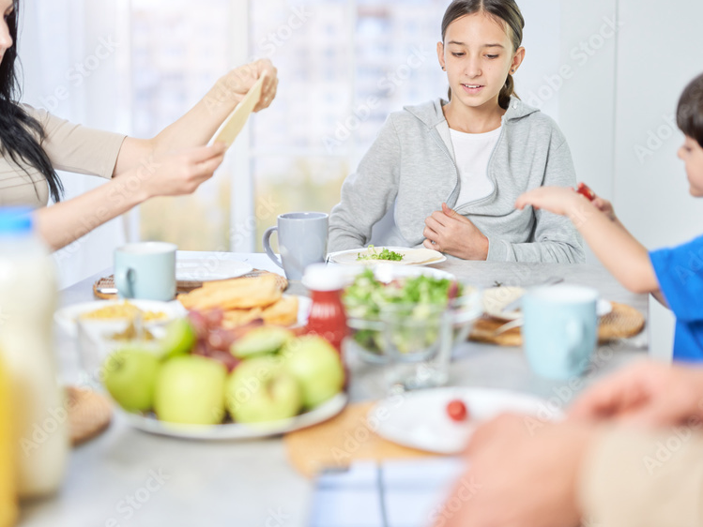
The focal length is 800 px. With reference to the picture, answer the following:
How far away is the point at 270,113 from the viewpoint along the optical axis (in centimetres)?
372

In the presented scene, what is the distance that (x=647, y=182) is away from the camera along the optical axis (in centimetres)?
313

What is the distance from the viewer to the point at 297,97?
3695 mm

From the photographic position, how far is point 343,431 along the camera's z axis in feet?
2.85

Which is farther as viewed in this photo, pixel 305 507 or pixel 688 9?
pixel 688 9

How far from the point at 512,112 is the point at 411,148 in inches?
12.5

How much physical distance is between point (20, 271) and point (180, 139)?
1.44 m

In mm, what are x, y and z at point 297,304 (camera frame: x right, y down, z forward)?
(-85, 64, 1254)

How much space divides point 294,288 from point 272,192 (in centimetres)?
222

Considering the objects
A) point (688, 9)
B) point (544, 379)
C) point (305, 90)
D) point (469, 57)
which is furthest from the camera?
point (305, 90)

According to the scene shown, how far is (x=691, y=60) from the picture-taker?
9.93 ft

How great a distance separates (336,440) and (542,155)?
1.68m

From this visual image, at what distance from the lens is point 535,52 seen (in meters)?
3.08

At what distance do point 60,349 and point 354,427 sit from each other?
0.51m

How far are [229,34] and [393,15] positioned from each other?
2.36 ft

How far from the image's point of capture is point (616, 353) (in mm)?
1149

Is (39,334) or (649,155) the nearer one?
(39,334)

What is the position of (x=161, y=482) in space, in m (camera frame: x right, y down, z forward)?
(-0.18, 0.21, 0.77)

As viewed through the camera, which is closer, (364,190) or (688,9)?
(364,190)

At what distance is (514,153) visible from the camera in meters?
2.36

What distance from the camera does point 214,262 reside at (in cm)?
175

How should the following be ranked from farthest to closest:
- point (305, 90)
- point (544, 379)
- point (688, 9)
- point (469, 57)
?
point (305, 90) → point (688, 9) → point (469, 57) → point (544, 379)

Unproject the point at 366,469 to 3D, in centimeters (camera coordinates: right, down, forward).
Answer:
(1, 20, 77)
